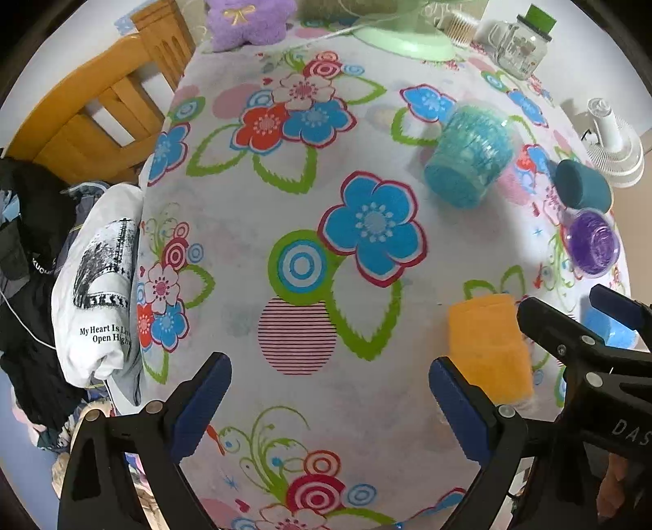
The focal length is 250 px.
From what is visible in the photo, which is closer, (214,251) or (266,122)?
(214,251)

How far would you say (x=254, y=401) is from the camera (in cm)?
17.1

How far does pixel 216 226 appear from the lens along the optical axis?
191mm

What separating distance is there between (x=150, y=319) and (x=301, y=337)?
5.37 inches

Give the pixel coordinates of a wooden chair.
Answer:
(102, 106)

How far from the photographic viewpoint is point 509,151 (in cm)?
14.2

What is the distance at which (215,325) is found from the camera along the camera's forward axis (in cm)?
17.9

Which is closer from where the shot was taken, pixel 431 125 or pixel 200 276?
pixel 200 276

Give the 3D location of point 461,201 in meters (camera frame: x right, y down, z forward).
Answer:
(0.110, -0.068, 0.177)

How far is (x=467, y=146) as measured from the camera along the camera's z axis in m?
0.144

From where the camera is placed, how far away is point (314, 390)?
0.173 metres

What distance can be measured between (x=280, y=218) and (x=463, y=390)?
0.563ft

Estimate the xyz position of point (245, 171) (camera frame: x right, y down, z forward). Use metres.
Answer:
(-0.074, -0.100, 0.199)

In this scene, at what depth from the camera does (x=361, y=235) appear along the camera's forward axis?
0.190 meters

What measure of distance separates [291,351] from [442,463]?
16.8 centimetres

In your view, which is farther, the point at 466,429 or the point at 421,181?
the point at 421,181

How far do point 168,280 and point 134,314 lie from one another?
0.666ft

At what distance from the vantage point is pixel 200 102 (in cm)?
21.6
